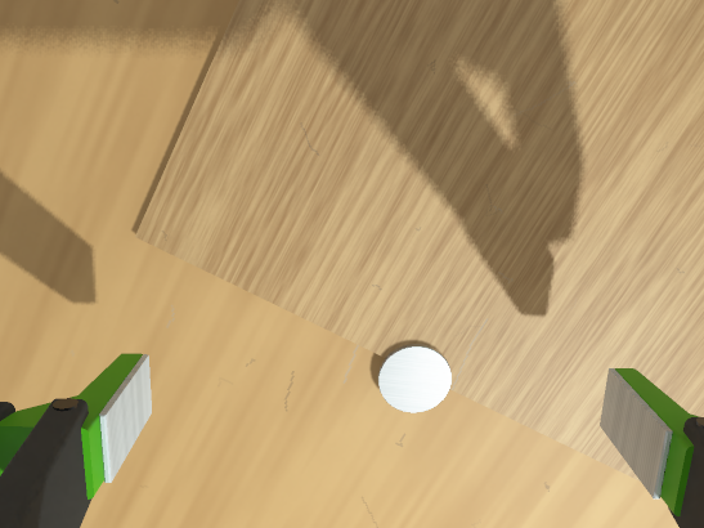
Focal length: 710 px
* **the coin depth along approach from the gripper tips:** 2.6 cm
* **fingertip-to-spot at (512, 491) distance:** 7.2 cm
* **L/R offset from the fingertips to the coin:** right 1.2 cm
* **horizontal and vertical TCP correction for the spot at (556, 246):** right 4.8 cm, up 2.9 cm
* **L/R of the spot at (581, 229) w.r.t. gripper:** right
